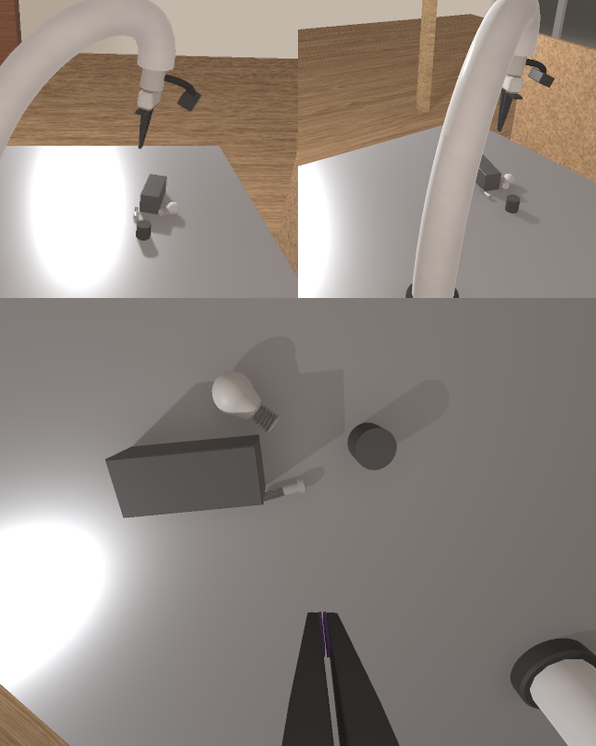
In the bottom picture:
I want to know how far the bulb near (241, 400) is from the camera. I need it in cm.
23.5 centimeters
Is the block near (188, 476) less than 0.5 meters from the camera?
yep
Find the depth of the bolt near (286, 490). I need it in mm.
281 millimeters
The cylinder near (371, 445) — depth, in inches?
9.8 inches
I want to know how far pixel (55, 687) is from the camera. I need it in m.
0.366 meters
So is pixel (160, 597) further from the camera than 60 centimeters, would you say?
nope
